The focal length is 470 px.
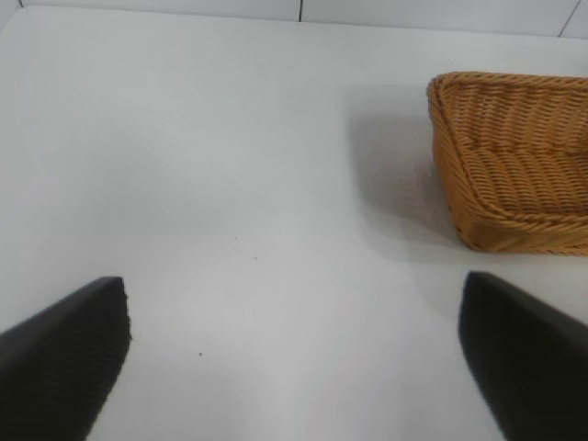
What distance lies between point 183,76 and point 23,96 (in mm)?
174

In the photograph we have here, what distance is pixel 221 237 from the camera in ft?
1.421

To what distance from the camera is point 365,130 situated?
0.540 m

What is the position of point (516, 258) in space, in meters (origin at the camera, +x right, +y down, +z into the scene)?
(0.199, 0.046, 0.437)

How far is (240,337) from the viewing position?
0.375 m

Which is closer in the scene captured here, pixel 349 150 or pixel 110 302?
pixel 110 302

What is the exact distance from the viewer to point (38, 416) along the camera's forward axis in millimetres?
84

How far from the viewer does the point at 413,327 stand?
0.389 meters

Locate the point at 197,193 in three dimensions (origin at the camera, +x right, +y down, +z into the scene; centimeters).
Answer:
(-10.0, -1.5, 46.4)

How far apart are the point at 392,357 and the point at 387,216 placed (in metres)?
0.142

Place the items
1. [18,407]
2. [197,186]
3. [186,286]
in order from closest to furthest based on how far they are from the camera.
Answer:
[18,407] → [186,286] → [197,186]

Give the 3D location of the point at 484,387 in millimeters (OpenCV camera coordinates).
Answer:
(44, 42, 113)

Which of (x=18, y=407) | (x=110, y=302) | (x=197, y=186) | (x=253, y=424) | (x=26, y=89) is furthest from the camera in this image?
(x=26, y=89)

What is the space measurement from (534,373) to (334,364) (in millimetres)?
288

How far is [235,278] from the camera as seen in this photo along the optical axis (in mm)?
407

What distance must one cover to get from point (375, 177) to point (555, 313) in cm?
40.1

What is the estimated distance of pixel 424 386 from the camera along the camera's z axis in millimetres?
359

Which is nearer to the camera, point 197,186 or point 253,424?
point 253,424

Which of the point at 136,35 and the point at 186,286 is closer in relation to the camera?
the point at 186,286

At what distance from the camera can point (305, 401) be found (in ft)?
1.138

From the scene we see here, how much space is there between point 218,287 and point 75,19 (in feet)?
1.464

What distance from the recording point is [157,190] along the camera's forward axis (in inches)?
18.17

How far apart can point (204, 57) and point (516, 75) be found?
363 mm
